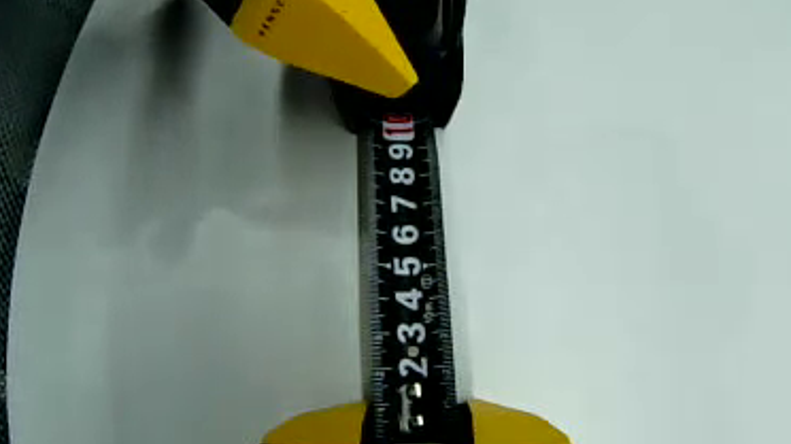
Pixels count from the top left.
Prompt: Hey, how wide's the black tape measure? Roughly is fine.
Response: About 2 cm.

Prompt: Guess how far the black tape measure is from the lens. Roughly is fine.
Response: About 11 cm.

